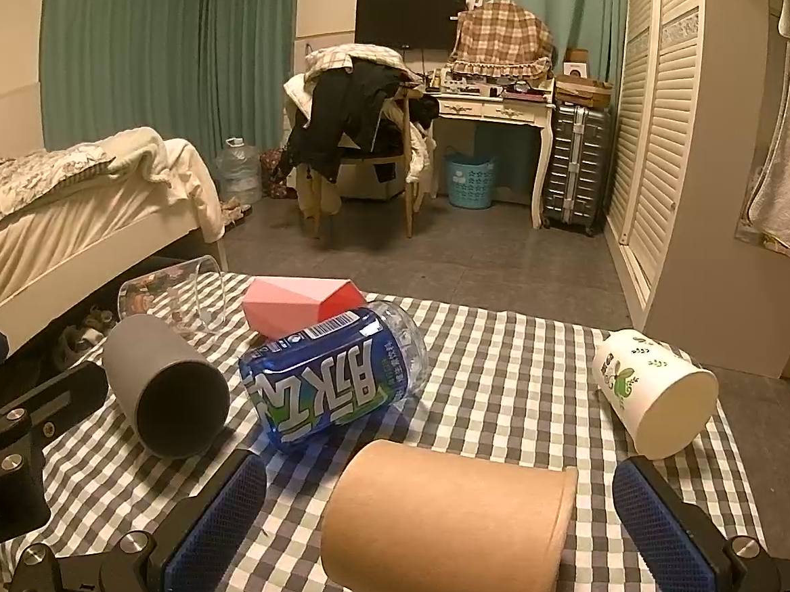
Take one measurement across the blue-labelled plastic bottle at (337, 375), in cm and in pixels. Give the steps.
Real size ≈ 6.3 cm
Edge pixels: (314, 325), (358, 418)
Size in pixels = √((358 - 314)² + (418 - 325)²) = 103 px
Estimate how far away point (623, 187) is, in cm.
188.5
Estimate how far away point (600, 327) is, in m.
1.404
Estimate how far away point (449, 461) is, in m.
0.165
